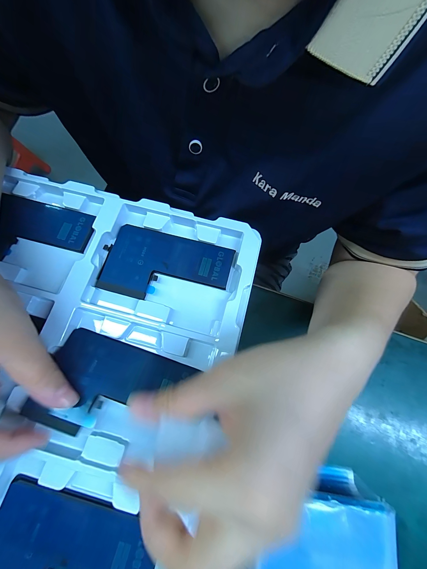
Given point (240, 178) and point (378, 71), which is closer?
point (378, 71)

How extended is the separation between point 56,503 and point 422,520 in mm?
350

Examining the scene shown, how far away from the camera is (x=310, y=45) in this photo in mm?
107

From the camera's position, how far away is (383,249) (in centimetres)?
21.9

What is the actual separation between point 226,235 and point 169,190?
0.083 metres

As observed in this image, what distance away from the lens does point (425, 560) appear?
0.226 m

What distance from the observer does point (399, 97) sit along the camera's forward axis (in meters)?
0.135

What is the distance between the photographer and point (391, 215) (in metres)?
0.184

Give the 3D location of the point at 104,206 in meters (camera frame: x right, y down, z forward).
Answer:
(-0.102, -0.074, 0.211)

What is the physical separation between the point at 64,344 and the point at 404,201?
29.0 cm

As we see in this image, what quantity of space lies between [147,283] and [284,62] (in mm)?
168

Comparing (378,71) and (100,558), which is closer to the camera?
(378,71)

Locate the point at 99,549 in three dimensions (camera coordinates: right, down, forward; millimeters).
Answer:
(-73, 170, 144)

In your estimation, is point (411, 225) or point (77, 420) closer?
point (77, 420)

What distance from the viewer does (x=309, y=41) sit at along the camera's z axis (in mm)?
106

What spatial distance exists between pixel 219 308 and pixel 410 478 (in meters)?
0.289

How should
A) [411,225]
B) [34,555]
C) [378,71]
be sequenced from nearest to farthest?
1. [378,71]
2. [34,555]
3. [411,225]

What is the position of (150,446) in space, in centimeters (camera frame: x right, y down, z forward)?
(-3.5, 8.9, 12.4)

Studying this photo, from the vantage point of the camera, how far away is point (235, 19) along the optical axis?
13.5 centimetres

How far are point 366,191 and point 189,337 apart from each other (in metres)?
0.186

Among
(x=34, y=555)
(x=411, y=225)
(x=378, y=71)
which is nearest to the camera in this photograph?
(x=378, y=71)

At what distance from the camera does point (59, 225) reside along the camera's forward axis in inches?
8.28

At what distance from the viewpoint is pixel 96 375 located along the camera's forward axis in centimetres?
16.8
